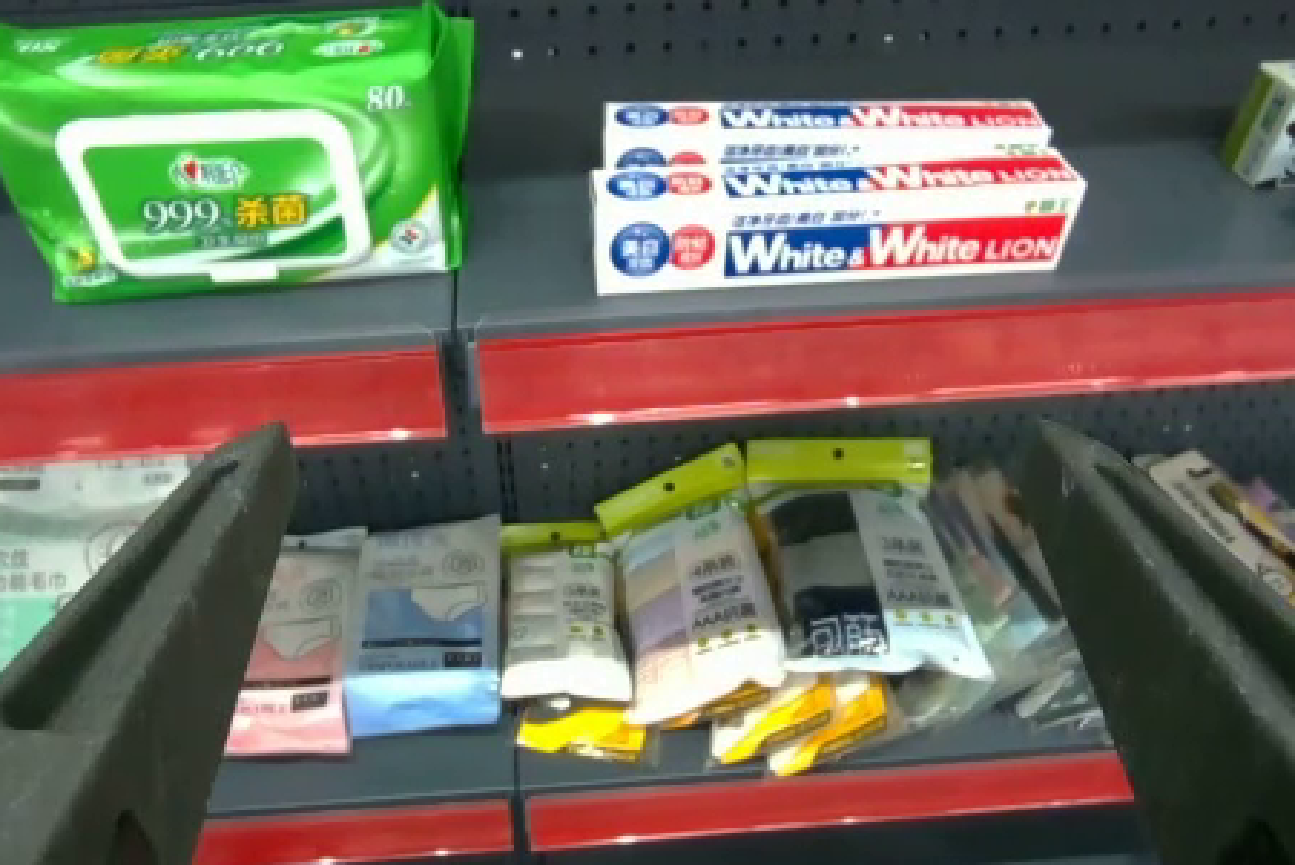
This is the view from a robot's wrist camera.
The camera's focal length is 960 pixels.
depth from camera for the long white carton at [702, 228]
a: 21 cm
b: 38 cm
b
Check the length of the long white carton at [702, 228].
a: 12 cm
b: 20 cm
b
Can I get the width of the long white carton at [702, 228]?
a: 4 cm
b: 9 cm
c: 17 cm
a
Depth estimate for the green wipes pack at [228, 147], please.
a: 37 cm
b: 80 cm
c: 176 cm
a
